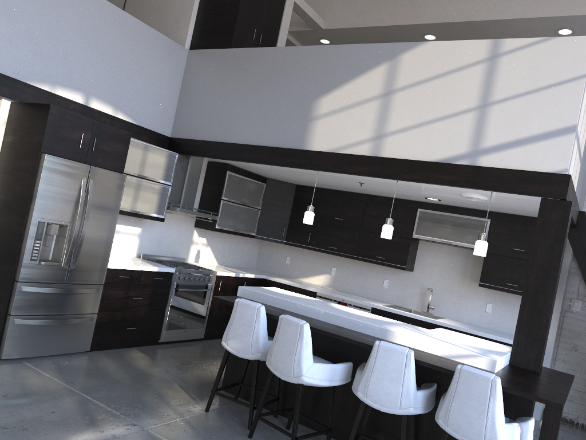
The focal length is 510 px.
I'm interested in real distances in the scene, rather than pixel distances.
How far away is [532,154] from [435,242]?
2.45 metres

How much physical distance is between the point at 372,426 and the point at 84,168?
3276 millimetres

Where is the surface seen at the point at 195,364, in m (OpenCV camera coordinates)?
(-1.01, 1.42, 5.28)

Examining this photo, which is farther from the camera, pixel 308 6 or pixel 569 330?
pixel 308 6

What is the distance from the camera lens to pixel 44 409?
11.4 ft

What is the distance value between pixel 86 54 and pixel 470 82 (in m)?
3.72

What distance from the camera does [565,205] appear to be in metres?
3.88

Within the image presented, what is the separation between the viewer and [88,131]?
4.59m

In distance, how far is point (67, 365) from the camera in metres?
4.45

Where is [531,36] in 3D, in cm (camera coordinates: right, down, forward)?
(305, -243, 647)

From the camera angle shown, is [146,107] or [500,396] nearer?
[500,396]

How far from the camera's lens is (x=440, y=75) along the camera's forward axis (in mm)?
4531

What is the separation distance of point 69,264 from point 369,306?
11.5ft

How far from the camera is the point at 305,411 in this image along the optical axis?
4.18m

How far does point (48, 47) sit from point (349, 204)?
4073 millimetres

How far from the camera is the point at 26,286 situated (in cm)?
426

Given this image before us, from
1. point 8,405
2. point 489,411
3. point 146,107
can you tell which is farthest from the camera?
point 146,107

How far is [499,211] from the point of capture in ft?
19.5

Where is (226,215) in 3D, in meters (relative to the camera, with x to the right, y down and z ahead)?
(-0.89, -0.17, 6.81)

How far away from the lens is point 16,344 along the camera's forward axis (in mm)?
4284

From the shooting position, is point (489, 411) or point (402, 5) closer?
point (489, 411)

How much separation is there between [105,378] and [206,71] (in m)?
3.62

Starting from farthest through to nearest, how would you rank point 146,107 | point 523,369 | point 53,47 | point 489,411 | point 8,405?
point 146,107 > point 53,47 > point 523,369 > point 8,405 > point 489,411
